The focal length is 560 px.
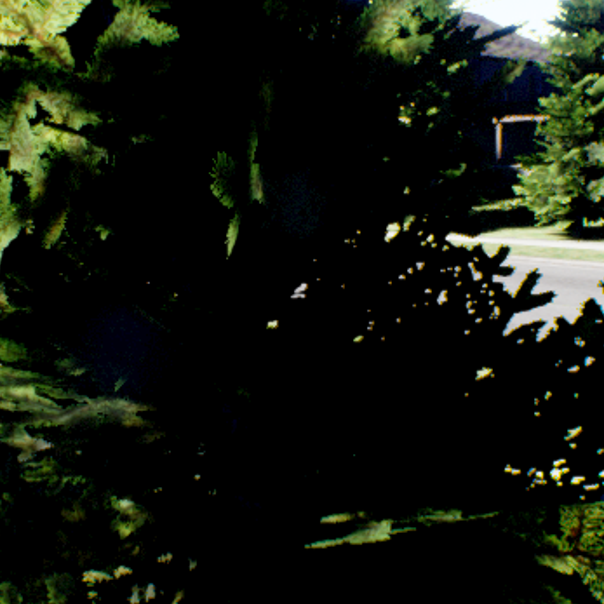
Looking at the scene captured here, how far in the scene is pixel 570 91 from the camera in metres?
19.8

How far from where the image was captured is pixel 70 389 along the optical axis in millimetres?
2248

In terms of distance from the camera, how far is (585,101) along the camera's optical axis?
1935 cm

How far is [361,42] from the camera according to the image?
5.31 ft

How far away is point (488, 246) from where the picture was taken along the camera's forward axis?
65.7 feet

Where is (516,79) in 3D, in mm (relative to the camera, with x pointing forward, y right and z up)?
(37020, 13237, 14345)

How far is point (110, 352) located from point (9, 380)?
1.37 feet

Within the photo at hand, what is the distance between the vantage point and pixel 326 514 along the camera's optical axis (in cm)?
315

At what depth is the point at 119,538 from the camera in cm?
436

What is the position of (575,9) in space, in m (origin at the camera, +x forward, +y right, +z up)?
(19.24, 8.76, 9.69)

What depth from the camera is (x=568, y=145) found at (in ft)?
67.2

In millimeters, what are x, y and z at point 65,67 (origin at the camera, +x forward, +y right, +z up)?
(1538, -713, 705)

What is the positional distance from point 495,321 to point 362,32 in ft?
4.99

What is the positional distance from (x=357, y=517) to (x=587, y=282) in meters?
14.6

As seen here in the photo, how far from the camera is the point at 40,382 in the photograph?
7.25 ft

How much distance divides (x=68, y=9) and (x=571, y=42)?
21410 mm
